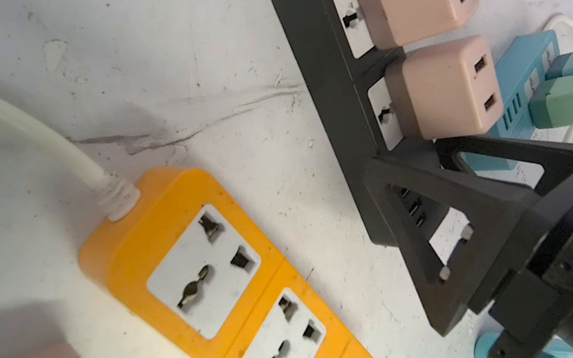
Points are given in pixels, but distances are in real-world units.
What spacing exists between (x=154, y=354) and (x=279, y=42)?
0.15 m

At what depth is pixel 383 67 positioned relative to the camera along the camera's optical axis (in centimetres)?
20.9

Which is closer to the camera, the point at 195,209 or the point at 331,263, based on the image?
the point at 195,209

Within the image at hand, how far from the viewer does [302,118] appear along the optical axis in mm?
216

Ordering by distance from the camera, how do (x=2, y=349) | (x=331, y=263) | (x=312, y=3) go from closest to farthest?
(x=2, y=349) < (x=312, y=3) < (x=331, y=263)

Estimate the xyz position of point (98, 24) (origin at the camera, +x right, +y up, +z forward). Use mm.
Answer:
(-71, 54, 151)

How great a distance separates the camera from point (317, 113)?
0.728 ft

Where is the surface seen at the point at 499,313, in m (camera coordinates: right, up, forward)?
(0.084, -0.049, 0.159)

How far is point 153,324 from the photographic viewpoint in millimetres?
135

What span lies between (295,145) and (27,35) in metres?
0.12

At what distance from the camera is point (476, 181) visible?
167 mm

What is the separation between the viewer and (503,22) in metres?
0.37

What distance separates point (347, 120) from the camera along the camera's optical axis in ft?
0.69

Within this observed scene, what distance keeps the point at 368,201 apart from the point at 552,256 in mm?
99

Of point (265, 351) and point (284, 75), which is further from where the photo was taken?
point (284, 75)

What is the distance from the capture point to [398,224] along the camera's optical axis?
0.20m

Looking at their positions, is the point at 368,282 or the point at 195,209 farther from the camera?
the point at 368,282

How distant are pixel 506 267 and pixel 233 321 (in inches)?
4.05

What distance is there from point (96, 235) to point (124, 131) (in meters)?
0.04

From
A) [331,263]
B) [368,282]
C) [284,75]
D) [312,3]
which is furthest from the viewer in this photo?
[368,282]

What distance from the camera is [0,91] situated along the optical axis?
0.435 ft

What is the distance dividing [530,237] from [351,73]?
101 millimetres

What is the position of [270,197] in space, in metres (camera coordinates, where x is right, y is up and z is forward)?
(-0.008, -0.008, 0.203)
